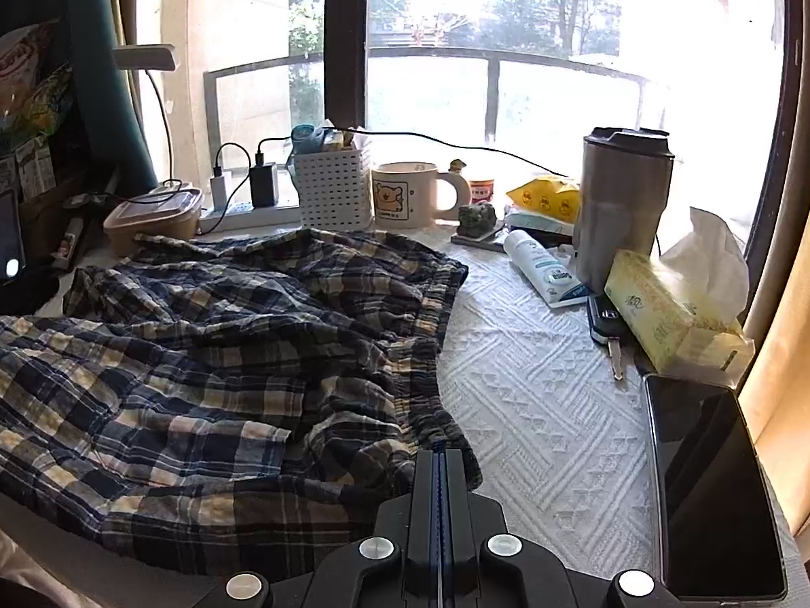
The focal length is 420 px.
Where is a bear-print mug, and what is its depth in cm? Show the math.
Location: (407, 187)
Edge pixels: (373, 195), (470, 195)
Size in pixels = 470 - 373 = 97 px
Real size ≈ 13.1 cm
Depth = focal length · real size / size in pixels = 420 · 13.1 / 97 = 56.7 cm
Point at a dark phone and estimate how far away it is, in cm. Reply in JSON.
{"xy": [720, 534], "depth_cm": 16.1}
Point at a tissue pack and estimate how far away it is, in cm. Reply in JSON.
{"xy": [678, 325], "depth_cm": 24.9}
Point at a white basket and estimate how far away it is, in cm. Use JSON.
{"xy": [331, 181], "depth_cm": 50.7}
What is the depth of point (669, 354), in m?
0.257
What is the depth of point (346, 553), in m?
0.075
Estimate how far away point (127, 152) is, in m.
0.514
